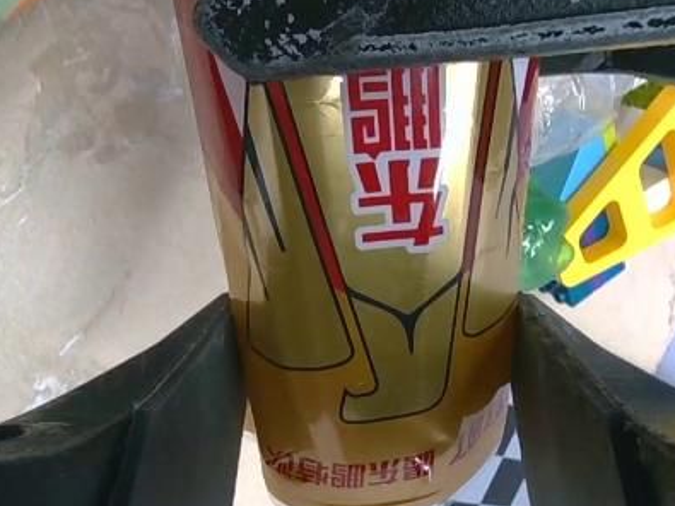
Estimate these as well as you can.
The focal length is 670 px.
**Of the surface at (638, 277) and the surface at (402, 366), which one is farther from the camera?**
The surface at (638, 277) is farther.

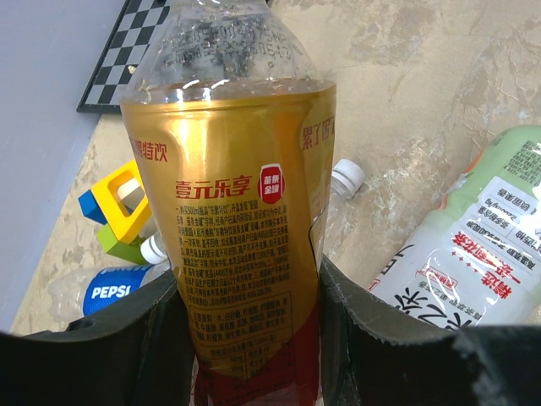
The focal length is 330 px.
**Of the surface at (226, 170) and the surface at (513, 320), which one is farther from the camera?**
The surface at (513, 320) is farther.

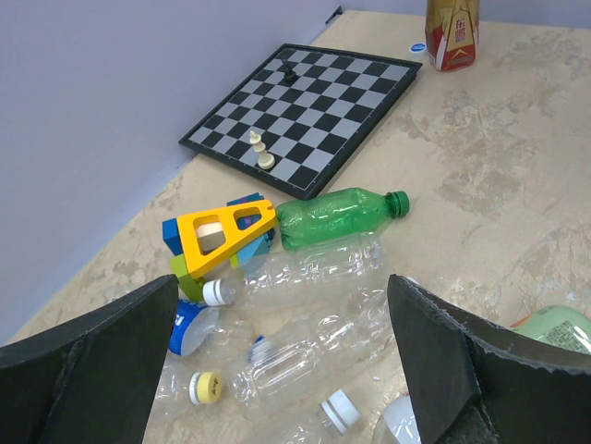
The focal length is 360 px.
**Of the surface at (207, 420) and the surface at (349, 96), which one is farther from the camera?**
The surface at (349, 96) is farther.

